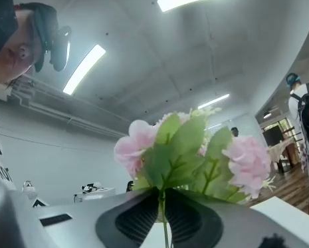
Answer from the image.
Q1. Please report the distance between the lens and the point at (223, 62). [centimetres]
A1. The point at (223, 62) sits about 282 centimetres away.

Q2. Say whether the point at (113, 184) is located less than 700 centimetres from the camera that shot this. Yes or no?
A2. Yes.

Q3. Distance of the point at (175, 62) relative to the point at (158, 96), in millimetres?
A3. Around 1457 millimetres.

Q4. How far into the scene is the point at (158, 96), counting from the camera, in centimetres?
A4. Approximately 398 centimetres.

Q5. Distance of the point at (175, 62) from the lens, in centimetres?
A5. The camera is 284 centimetres from the point at (175, 62).

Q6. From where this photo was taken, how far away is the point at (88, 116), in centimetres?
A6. It's roughly 372 centimetres from the lens.

